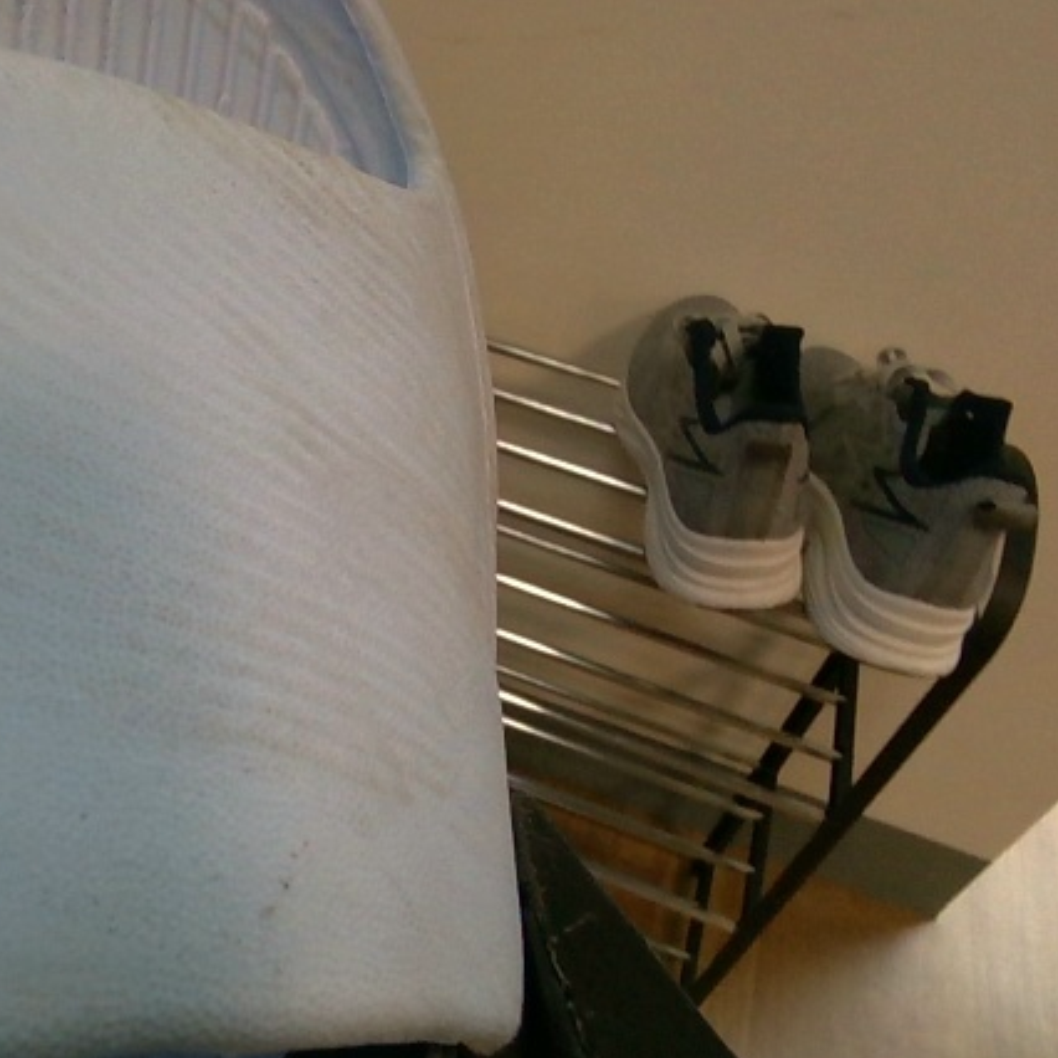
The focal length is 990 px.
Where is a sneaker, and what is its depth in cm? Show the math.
Position in the image: (709, 420)
Edges: (711, 299), (711, 604)
Apparent span = 604 − 299 = 305 px
True span ≈ 16.6 cm
Depth = focal length × true span / apparent span = 990 × 16.6 / 305 = 53.9 cm
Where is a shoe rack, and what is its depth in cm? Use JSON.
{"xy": [704, 748], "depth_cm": 85.0}
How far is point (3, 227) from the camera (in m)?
0.068
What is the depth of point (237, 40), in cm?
9.9
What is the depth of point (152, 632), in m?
0.064
